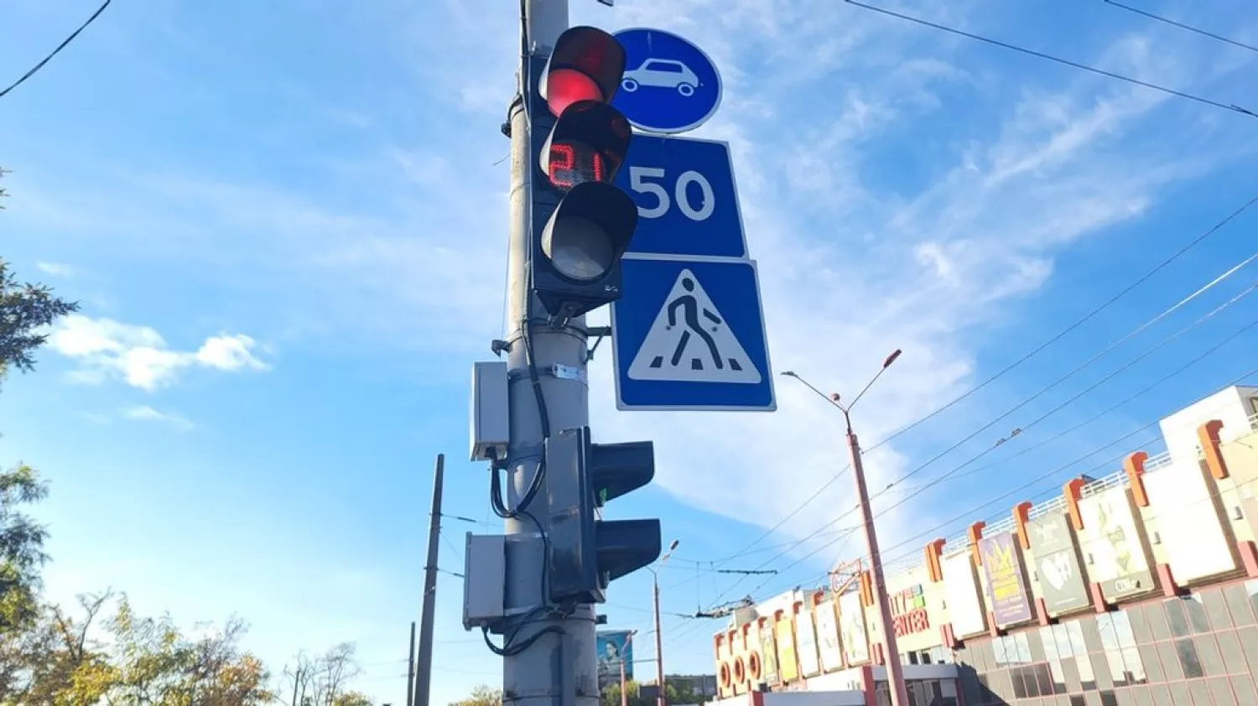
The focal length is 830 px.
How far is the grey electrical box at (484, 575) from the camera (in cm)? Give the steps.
Edges: (486, 534), (482, 626)
Real size ≈ 29.5 cm
Size in pixels = √((486 − 482)² + (626 − 534)²) = 92 px
Distance from the camera = focal length × real size ÷ size in pixels = 830 × 29.5 ÷ 92 = 266.1 cm
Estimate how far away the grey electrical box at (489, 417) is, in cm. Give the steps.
Edges: (491, 361), (489, 459)
Real size ≈ 35.4 cm
Size in pixels = √((491 − 489)² + (459 − 361)²) = 98 px
Distance from the camera = focal length × real size ÷ size in pixels = 830 × 35.4 ÷ 98 = 299.8 cm
